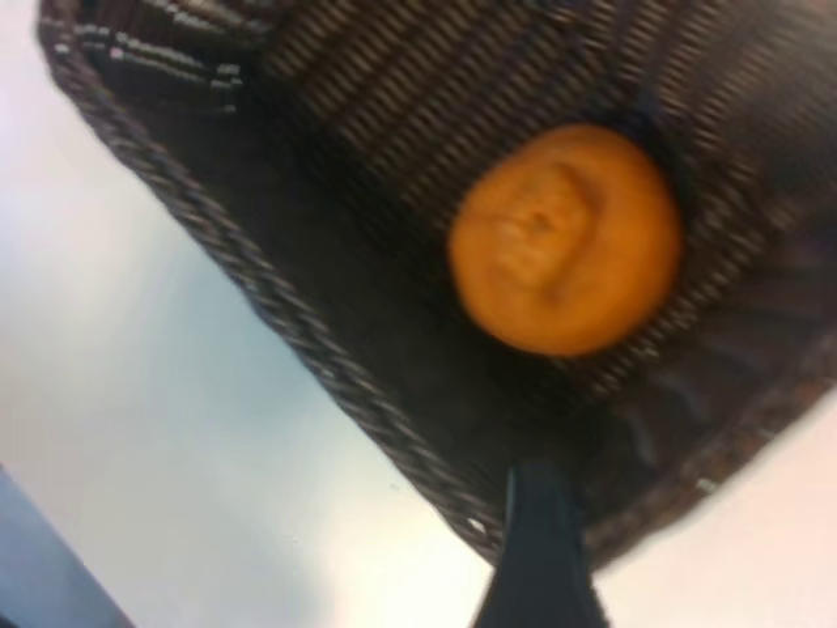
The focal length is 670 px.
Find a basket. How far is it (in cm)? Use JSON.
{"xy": [315, 136], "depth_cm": 33.8}
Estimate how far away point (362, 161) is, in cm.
33.3
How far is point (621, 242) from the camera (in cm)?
26.0
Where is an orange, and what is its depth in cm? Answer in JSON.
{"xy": [568, 236], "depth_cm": 25.1}
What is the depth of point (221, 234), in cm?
25.7
